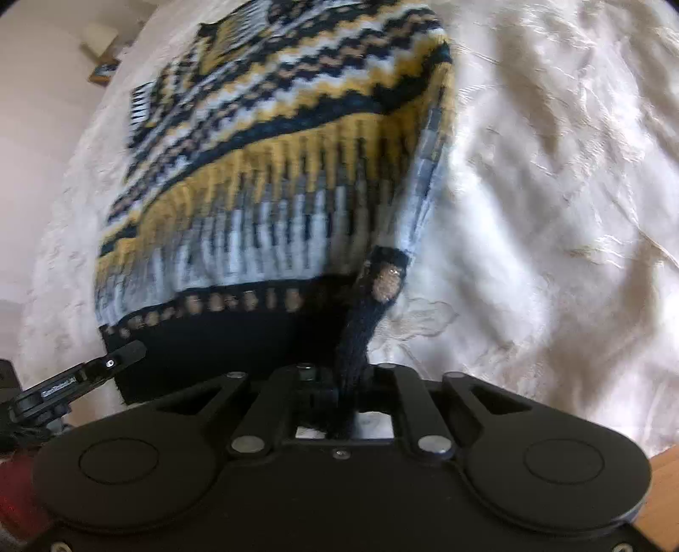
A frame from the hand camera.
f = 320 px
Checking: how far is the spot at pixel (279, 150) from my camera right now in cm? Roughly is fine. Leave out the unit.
17
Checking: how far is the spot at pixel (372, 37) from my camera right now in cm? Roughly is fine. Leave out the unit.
16
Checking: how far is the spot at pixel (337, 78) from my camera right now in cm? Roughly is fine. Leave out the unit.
16
